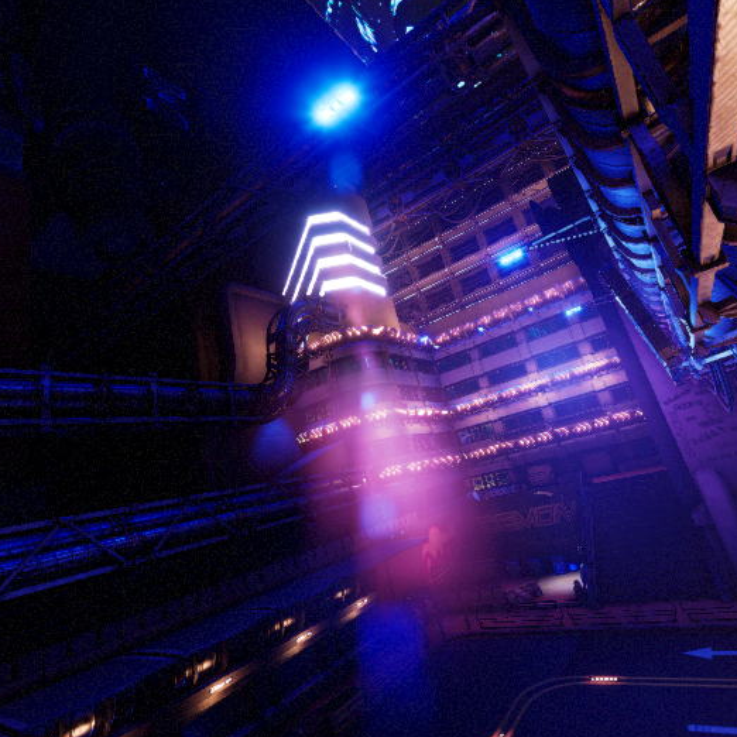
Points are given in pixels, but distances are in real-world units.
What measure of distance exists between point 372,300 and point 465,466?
63.7ft

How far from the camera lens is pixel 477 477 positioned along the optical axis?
4666 centimetres

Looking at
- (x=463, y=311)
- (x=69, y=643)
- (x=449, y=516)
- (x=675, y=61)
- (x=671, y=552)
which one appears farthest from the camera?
(x=463, y=311)

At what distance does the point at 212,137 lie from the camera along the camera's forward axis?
6368cm

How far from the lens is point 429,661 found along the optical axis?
25788mm

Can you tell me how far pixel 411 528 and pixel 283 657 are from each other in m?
14.1

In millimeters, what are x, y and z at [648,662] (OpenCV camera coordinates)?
(11769, 12261, 20176)

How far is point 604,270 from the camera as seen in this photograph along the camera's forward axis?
41.6 feet

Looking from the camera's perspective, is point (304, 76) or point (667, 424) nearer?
point (667, 424)

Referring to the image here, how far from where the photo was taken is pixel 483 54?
1671 centimetres

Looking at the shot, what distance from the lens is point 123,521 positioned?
1835 centimetres

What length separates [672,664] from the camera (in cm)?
1960

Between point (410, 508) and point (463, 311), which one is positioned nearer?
point (410, 508)

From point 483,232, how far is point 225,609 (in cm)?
4909

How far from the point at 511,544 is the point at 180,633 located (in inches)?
1149

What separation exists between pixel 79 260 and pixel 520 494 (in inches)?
1858

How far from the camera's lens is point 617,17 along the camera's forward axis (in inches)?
144

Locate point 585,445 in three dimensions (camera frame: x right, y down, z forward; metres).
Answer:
(19.01, 6.57, 40.61)

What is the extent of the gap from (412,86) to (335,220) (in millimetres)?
27625

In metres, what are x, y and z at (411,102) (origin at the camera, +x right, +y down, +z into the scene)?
(1.82, -11.29, 18.32)

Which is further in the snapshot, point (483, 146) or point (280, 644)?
point (483, 146)

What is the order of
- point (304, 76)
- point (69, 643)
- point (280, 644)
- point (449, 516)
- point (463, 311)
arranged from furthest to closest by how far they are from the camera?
point (304, 76) > point (463, 311) > point (449, 516) > point (280, 644) > point (69, 643)

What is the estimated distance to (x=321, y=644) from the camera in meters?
25.8
